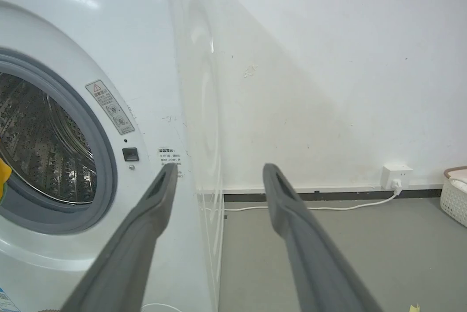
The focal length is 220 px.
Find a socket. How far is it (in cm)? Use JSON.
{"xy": [395, 171], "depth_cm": 82.0}
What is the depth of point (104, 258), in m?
0.062
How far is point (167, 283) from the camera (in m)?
0.425
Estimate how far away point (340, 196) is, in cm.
88.5
